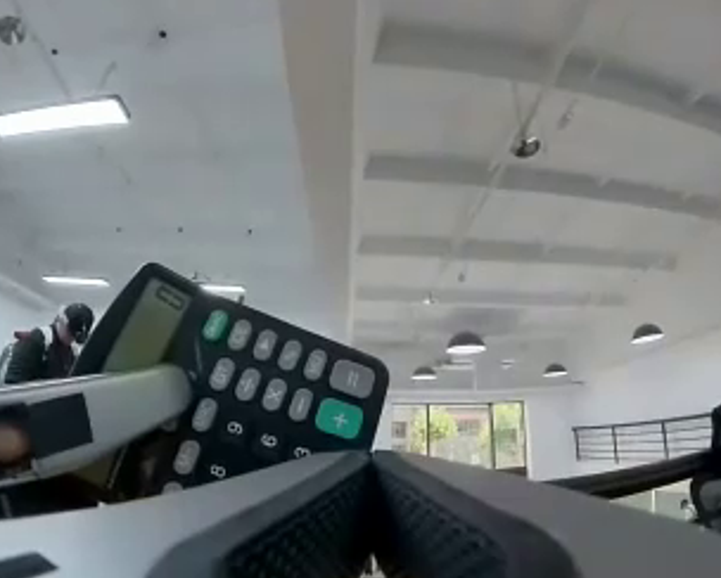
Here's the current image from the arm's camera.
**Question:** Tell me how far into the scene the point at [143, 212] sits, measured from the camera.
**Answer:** Somewhere near 445.2 centimetres.

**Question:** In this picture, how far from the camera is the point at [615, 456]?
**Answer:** Somewhere near 596.0 centimetres.

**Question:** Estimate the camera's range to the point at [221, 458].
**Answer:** Roughly 16.3 centimetres from the viewpoint.

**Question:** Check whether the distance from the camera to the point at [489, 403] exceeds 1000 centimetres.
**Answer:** No.

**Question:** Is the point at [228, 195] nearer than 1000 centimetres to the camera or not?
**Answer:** Yes.

